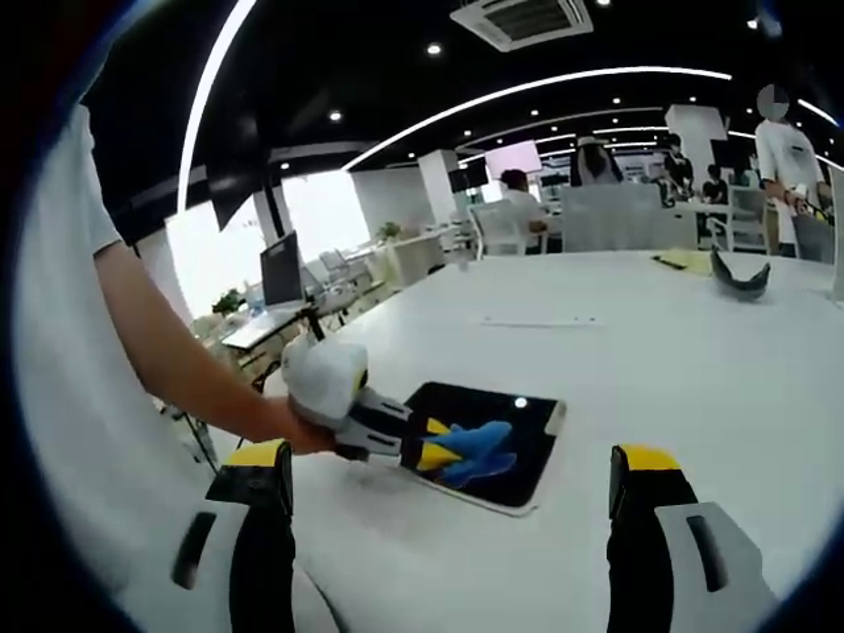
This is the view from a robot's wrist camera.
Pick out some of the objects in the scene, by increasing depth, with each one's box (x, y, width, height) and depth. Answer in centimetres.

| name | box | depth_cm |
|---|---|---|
| blue cloth | [426, 421, 91, 67] | 26.3 |
| black computer monitor | [261, 232, 42, 74] | 84.8 |
| white office chair | [560, 183, 105, 69] | 87.7 |
| green potted plant | [212, 289, 33, 27] | 219.8 |
| white office chair | [468, 200, 61, 58] | 223.8 |
| white office chair | [319, 249, 30, 33] | 395.0 |
| green potted plant | [377, 222, 25, 21] | 427.5 |

